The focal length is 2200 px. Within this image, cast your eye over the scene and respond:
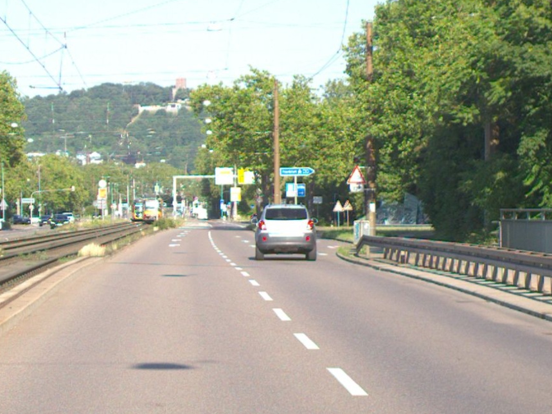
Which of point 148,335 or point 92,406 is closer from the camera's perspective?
point 92,406

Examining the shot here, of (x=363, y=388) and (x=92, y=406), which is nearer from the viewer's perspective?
(x=92, y=406)

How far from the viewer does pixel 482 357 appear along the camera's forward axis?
21.5 metres

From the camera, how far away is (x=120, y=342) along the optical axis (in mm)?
23283

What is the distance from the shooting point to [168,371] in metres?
19.1

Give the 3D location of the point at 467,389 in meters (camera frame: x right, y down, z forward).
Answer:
(1.55, 1.47, 17.94)

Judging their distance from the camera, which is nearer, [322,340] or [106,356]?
[106,356]

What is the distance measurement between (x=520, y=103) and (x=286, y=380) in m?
50.3

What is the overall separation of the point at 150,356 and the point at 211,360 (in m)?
0.92

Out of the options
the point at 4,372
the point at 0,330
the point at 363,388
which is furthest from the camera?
the point at 0,330

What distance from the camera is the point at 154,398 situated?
54.5 ft

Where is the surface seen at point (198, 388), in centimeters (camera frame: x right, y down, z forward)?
(-62, 144, 1763)

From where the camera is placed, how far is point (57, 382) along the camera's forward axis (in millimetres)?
17929

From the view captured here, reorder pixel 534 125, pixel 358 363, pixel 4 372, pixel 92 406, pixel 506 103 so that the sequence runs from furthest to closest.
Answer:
1. pixel 534 125
2. pixel 506 103
3. pixel 358 363
4. pixel 4 372
5. pixel 92 406

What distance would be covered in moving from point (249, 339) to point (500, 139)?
51250 mm

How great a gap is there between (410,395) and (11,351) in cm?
570

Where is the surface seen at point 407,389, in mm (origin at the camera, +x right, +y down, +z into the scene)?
(1065, 1463, 17868)

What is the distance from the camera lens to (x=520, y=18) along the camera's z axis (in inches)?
2422

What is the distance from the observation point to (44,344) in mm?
22793

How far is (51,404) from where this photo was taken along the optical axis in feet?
53.0

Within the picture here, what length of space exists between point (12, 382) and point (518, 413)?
4.37 m

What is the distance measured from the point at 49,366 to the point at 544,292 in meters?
15.2

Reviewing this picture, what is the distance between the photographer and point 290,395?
17.0 metres
